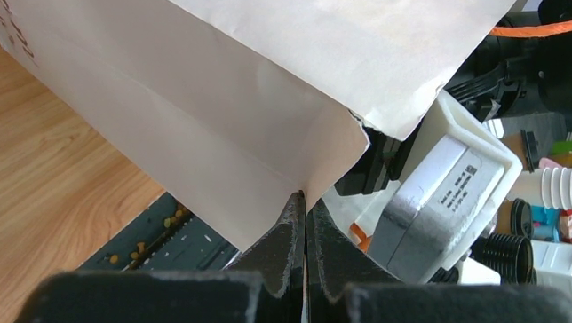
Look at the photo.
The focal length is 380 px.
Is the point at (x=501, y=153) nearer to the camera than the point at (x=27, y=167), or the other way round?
the point at (x=501, y=153)

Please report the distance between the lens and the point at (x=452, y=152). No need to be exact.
124mm

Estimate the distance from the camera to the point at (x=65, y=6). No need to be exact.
177mm

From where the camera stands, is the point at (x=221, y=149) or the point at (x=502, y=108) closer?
the point at (x=221, y=149)

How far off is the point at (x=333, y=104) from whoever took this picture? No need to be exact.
109mm

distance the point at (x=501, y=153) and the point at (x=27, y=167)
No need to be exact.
297mm

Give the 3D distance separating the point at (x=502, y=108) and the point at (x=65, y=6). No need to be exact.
215mm

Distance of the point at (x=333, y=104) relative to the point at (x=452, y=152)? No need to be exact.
46mm

